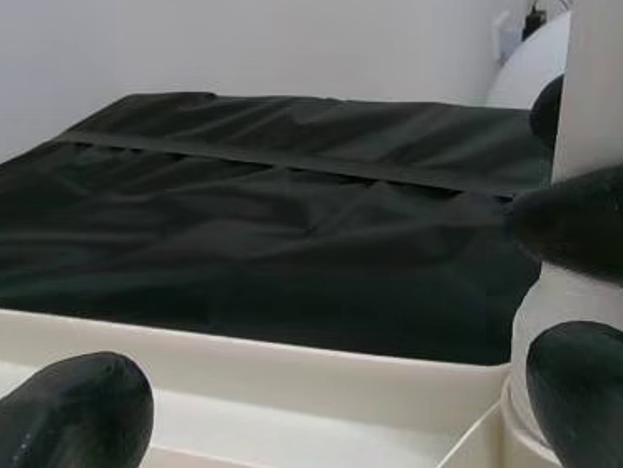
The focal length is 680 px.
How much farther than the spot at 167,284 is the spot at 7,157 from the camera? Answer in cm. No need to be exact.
18 centimetres
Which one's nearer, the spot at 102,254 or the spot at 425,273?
The spot at 425,273
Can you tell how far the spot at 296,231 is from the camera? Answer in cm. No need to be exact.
40 centimetres
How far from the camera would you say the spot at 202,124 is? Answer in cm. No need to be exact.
58 centimetres
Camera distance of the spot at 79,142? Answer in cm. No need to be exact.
59 centimetres
